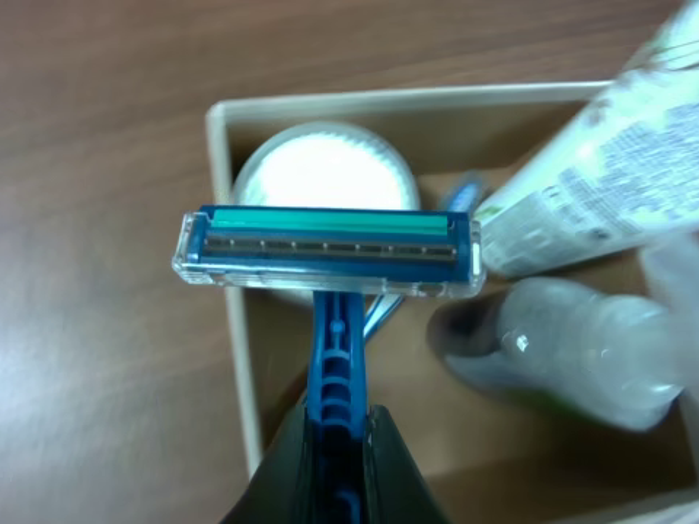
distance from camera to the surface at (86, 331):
0.262 meters
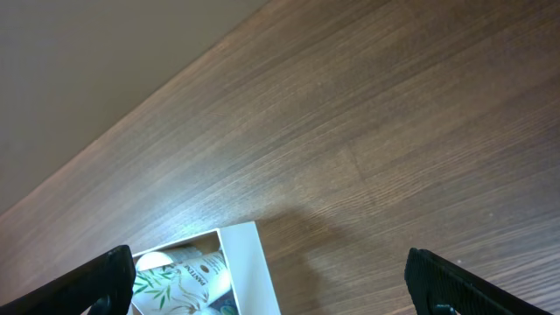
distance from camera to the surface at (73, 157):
0.633 meters
